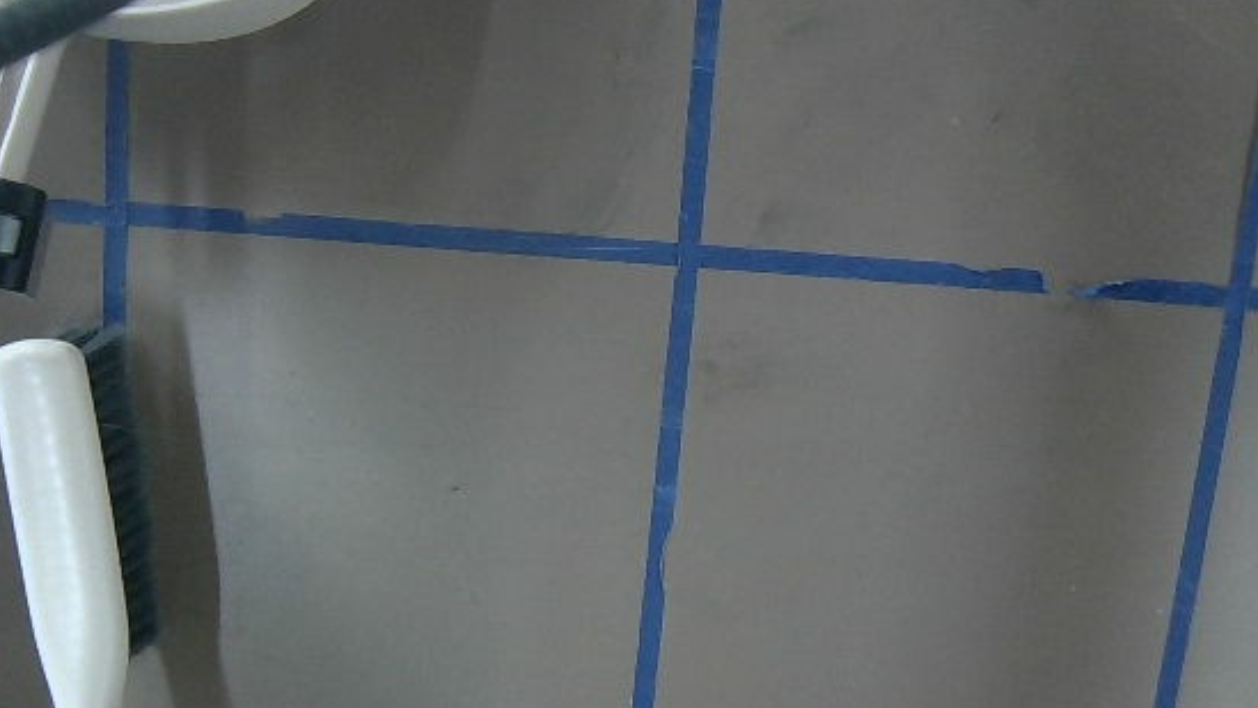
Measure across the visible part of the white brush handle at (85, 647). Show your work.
Real size ≈ 3.4 cm
Endpoints: (40, 654), (127, 642)
Apparent size = sqrt((127 - 40)^2 + (654 - 642)^2) = 88 px
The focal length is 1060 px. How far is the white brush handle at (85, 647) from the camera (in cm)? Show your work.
Distance = focal length * real size / apparent size = 1060 * 3.4 / 88 = 41.0 cm
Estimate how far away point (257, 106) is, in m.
0.444
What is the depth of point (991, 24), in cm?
43.7
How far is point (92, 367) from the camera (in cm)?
43.7
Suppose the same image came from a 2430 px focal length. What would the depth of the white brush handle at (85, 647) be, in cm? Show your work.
Distance = focal length * real size / apparent size = 2430 * 3.4 / 88 = 93.9 cm
